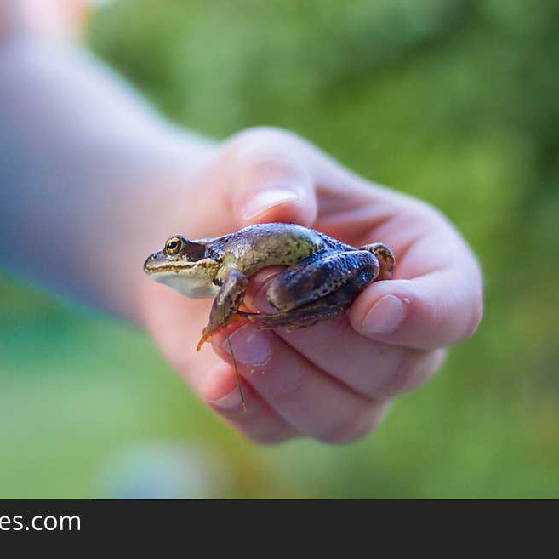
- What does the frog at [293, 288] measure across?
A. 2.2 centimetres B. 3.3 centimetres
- A.
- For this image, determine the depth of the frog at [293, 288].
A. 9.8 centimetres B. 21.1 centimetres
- B.
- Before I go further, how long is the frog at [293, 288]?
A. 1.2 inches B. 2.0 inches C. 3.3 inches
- B.
